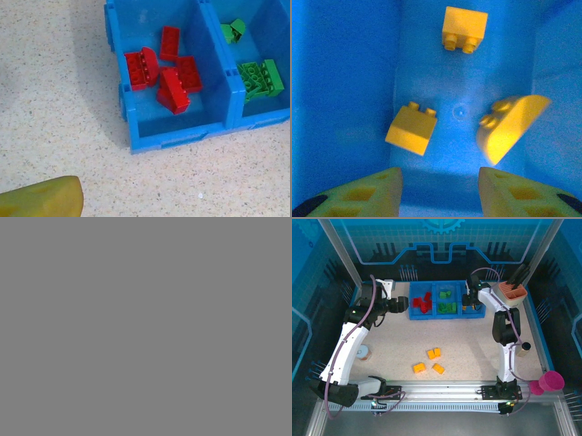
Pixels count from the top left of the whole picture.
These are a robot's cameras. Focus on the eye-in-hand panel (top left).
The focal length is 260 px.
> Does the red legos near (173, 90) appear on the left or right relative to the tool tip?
left
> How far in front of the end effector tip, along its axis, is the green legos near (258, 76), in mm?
390 mm
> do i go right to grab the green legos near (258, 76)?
yes
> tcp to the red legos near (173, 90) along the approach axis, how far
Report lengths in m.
0.286 m
